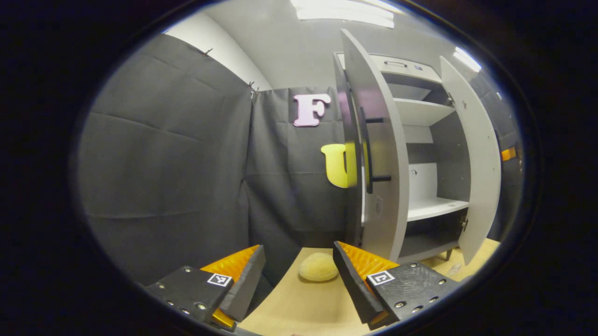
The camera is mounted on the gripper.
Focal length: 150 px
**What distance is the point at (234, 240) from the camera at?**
807 millimeters

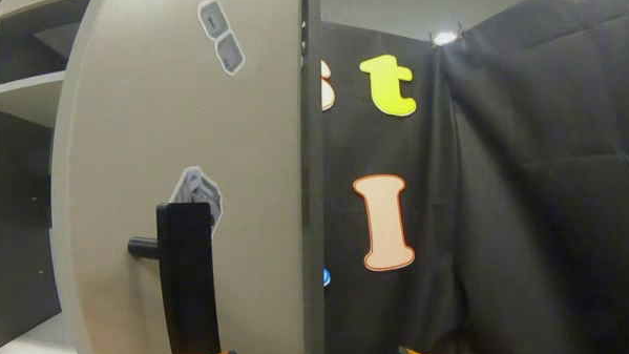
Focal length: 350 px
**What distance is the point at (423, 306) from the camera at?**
935 millimeters

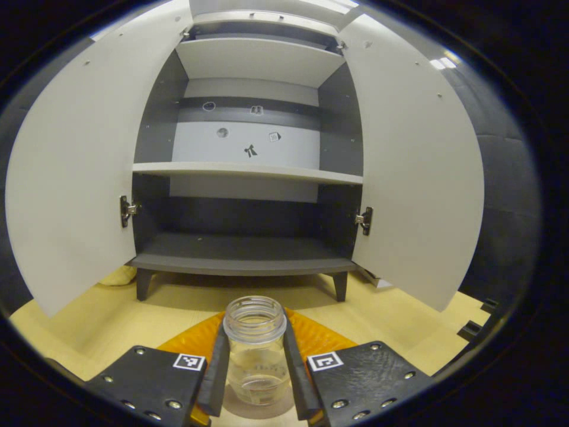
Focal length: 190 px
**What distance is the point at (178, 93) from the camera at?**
429 millimeters

